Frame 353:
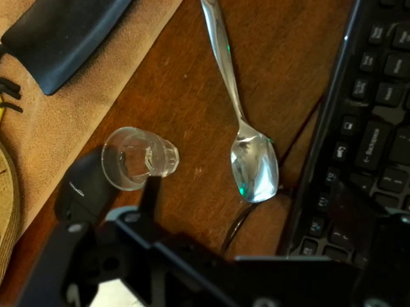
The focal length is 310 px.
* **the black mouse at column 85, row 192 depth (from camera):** 302 mm.
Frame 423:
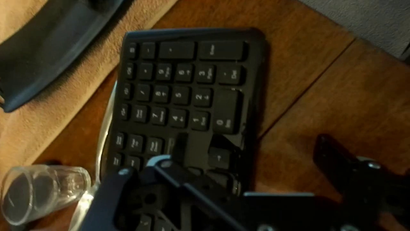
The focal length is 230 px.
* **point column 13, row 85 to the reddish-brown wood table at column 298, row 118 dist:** 310 mm.
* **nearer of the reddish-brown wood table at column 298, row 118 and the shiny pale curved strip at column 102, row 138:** The reddish-brown wood table.
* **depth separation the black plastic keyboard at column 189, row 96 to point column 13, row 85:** 86 mm.
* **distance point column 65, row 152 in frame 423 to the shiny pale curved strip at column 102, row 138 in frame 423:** 64 mm.
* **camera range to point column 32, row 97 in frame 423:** 265 mm.
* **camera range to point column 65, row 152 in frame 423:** 275 mm.
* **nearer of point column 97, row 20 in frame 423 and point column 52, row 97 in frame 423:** Point column 97, row 20 in frame 423.
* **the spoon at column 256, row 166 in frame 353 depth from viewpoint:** 259 mm.
